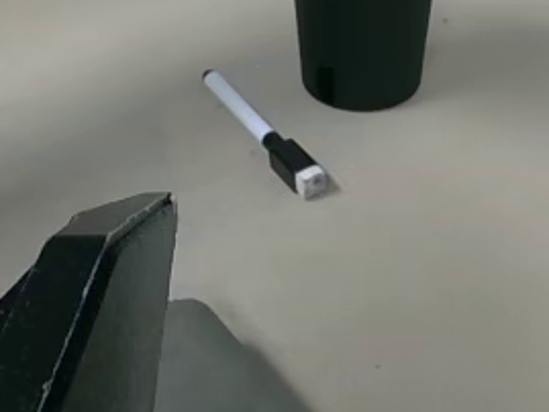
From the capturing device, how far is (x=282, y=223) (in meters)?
0.309

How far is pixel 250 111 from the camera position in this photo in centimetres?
35.8

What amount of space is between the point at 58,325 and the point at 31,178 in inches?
10.93

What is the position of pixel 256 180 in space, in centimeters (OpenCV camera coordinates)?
(-0.7, -1.1, 33.0)

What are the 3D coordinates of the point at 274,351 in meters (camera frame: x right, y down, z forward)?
(0.000, 0.045, 0.255)

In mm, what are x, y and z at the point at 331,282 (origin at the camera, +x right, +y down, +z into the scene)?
(20, 26, 281)

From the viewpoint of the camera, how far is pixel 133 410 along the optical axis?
0.084 m

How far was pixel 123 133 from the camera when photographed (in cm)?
35.9

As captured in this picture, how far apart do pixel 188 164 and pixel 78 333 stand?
272mm

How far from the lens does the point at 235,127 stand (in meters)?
0.362

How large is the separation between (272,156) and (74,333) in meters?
0.261

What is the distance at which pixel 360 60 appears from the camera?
0.356 metres

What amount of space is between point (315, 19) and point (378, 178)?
0.079 meters

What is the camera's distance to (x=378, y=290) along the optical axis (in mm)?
277

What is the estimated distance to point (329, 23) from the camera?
0.349 metres

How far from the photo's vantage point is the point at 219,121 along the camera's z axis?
36.6cm

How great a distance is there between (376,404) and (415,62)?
7.16 inches
